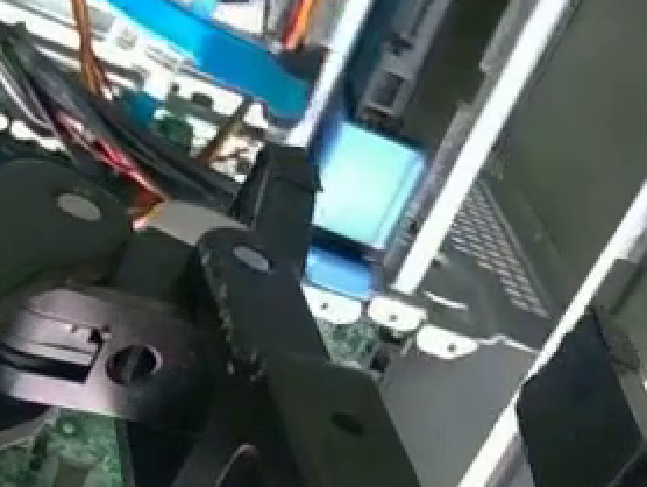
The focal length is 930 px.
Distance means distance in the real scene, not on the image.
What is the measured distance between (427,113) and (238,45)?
0.055 m

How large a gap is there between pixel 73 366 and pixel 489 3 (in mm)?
141

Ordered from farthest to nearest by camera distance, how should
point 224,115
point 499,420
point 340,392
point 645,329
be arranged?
point 224,115 > point 499,420 > point 645,329 > point 340,392

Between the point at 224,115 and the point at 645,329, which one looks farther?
the point at 224,115

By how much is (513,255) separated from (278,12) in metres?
0.107

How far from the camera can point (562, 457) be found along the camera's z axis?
0.128 meters

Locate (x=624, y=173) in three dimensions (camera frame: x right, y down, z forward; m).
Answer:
(0.081, -0.019, 0.245)

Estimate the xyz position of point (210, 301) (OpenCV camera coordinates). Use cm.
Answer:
(-1.2, 0.7, 10.2)

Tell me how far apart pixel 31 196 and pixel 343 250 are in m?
0.131

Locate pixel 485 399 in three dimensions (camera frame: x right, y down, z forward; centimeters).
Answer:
(4.8, 4.6, 26.8)

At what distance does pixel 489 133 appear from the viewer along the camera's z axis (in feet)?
0.717

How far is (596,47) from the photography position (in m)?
0.317

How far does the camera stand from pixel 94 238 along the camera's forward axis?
0.334ft

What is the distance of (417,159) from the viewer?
217mm

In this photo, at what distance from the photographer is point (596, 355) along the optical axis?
13.6cm

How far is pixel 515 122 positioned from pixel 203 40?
219mm

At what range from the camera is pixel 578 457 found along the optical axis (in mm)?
125

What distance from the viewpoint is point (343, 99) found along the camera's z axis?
21.9 cm

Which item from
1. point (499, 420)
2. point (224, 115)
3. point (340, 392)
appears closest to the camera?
point (340, 392)

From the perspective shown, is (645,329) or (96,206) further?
(645,329)

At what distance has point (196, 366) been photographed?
10.4 cm
